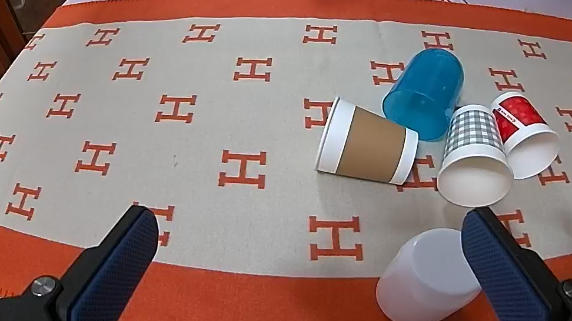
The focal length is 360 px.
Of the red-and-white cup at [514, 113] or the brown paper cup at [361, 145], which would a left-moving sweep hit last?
The brown paper cup.
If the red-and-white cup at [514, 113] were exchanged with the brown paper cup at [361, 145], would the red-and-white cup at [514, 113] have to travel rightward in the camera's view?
No.
